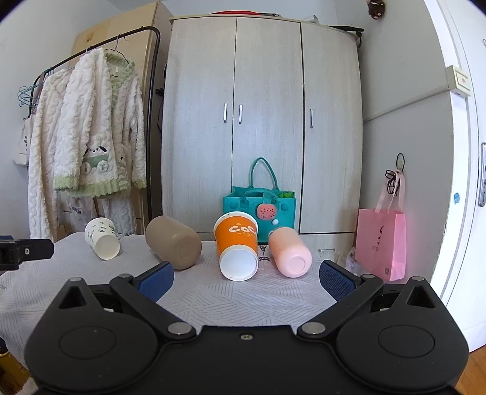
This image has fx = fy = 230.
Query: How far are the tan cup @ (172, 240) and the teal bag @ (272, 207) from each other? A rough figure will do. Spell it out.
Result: Twenty-three inches.
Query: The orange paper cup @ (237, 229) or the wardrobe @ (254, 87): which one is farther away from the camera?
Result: The wardrobe.
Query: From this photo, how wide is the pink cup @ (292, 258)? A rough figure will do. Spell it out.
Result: Two inches.
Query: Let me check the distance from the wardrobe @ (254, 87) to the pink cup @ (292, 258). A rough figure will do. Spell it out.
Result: Thirty-seven inches.
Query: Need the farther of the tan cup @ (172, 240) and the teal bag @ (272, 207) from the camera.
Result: The teal bag.
